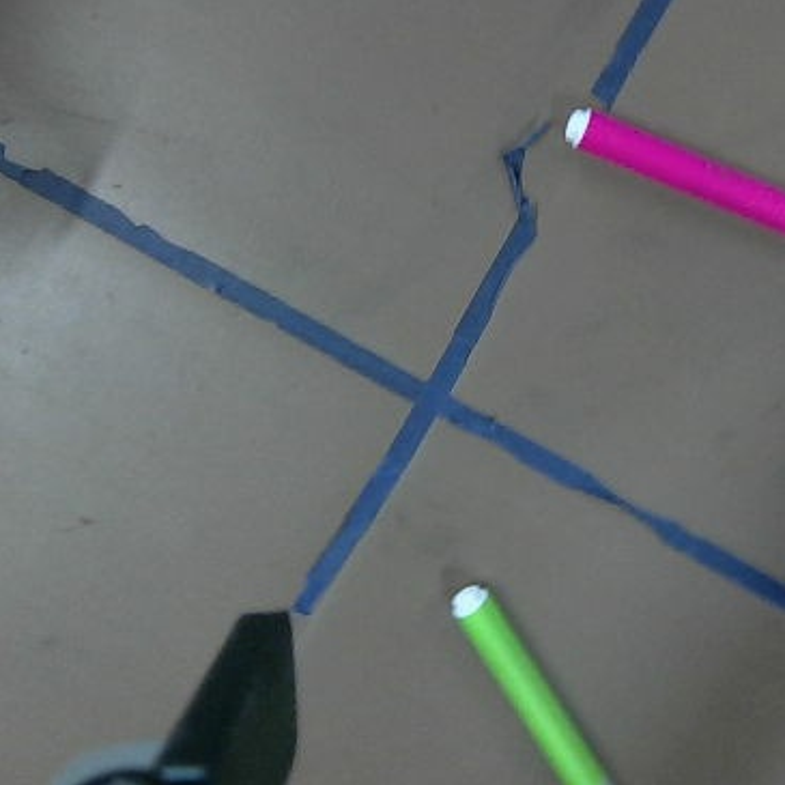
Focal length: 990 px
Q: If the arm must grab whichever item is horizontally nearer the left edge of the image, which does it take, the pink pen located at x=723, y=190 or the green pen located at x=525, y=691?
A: the green pen
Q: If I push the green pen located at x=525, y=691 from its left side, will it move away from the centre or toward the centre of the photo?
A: away from the centre
